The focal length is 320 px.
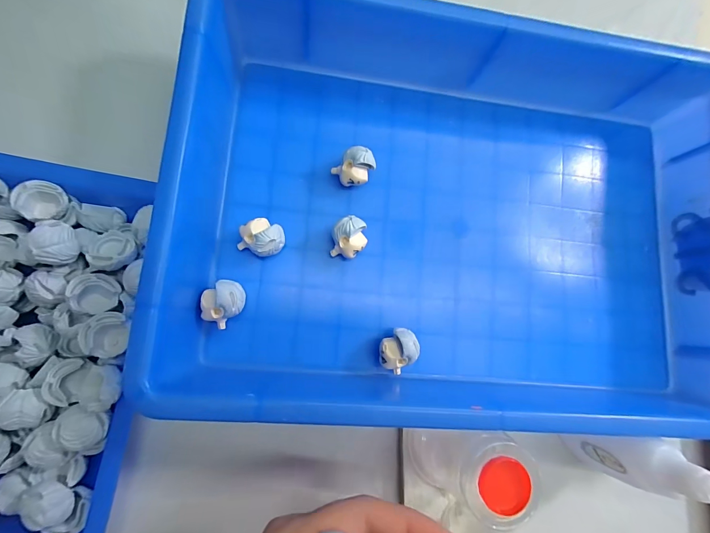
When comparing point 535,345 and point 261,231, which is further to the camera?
point 535,345

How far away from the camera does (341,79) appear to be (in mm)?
245

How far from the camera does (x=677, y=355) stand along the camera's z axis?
241mm

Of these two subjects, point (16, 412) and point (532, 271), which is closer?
point (16, 412)

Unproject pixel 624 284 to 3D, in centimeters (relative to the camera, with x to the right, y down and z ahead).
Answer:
(21.2, 1.4, 25.5)

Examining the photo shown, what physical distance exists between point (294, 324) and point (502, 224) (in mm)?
172

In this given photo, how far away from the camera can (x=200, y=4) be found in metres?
0.176

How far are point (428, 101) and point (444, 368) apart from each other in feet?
0.662

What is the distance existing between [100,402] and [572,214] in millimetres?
336

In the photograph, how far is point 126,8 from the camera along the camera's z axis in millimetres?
300

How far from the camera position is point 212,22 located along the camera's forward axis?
18.4 centimetres

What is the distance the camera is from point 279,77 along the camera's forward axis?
9.58 inches

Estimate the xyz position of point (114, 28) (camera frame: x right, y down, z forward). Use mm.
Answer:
(-222, -219, 298)

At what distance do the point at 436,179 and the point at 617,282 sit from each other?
165 millimetres

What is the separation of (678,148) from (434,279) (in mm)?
224

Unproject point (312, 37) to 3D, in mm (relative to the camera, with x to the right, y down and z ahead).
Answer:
(-29, -154, 218)

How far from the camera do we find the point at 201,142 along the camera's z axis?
185 millimetres

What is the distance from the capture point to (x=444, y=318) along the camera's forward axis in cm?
23.2

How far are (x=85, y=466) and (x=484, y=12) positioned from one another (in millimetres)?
357

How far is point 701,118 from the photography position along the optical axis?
24.2 centimetres

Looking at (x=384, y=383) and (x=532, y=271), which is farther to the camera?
(x=532, y=271)
